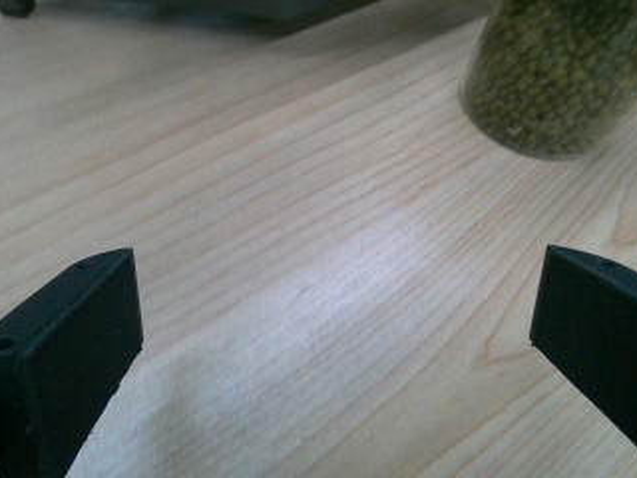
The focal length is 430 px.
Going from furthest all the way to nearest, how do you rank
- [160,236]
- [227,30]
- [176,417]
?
[227,30] → [160,236] → [176,417]

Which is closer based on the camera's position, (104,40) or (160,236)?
(160,236)

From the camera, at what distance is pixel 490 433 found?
0.114 m

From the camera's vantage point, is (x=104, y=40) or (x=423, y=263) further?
(x=104, y=40)

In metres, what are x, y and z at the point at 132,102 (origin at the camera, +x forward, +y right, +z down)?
(0.162, -0.072, -0.053)

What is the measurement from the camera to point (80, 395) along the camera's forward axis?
65mm

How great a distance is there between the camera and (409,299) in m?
0.132

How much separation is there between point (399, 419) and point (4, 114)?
0.559 feet

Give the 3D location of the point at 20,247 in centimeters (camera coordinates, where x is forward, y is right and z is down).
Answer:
(12.5, -9.1, 0.3)

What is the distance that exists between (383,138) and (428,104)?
0.099 ft

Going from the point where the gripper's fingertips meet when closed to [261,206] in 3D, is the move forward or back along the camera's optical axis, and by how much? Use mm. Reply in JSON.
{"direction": "forward", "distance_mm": 30}

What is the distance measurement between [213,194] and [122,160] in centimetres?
3.6

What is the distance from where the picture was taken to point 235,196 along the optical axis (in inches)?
5.69

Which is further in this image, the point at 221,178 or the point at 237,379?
the point at 221,178

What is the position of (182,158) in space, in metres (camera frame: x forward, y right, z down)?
(0.151, -0.049, -0.029)

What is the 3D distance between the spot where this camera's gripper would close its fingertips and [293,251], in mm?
24

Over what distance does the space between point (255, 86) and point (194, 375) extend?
11.7 cm

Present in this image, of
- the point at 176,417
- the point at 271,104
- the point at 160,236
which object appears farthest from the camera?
the point at 271,104

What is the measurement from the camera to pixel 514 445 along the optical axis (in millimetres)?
114

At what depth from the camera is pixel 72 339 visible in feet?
0.204

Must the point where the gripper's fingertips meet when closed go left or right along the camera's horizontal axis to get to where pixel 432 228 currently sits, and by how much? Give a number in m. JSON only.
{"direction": "right", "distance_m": 0.036}

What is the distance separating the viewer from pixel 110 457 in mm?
100

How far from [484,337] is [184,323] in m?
0.086

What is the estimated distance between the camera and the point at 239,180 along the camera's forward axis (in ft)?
0.487

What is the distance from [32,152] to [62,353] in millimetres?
116

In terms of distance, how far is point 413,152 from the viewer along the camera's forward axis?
165 mm

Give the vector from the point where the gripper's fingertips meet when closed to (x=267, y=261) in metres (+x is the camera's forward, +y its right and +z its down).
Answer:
(0.019, -0.018, -0.001)
